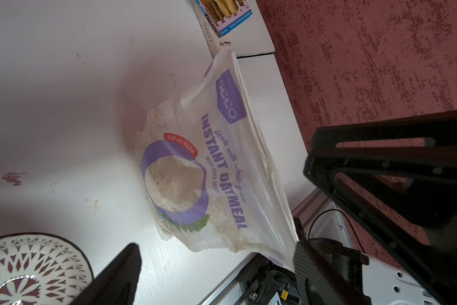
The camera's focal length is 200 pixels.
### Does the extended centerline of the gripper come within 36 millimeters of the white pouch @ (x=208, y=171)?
yes

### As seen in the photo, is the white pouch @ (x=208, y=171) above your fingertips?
yes

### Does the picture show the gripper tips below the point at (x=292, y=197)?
yes

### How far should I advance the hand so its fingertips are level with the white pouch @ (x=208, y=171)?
approx. 3 inches

